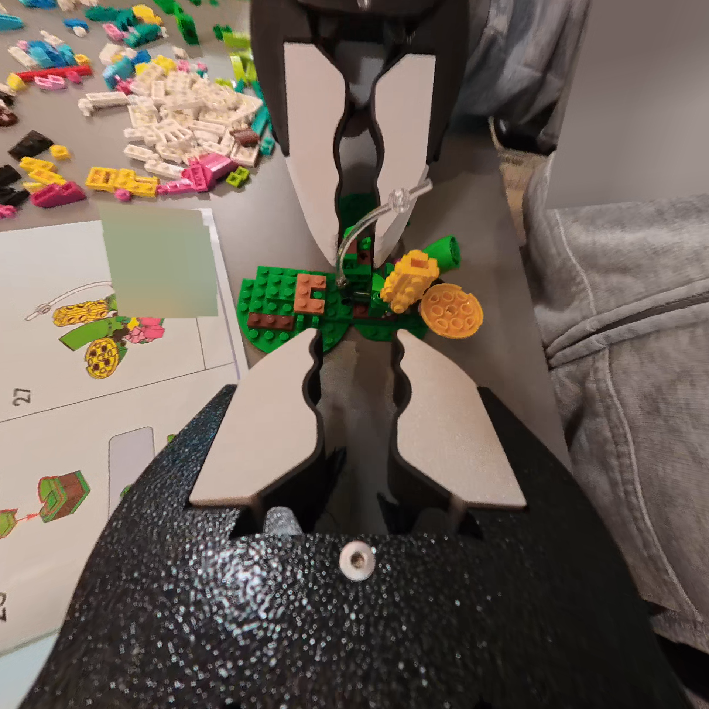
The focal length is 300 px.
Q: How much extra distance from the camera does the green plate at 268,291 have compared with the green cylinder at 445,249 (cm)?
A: 3.0 cm
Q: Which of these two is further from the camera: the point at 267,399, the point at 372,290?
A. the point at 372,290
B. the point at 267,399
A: A. the point at 372,290
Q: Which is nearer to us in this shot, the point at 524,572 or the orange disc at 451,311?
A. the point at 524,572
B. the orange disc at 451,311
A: A. the point at 524,572
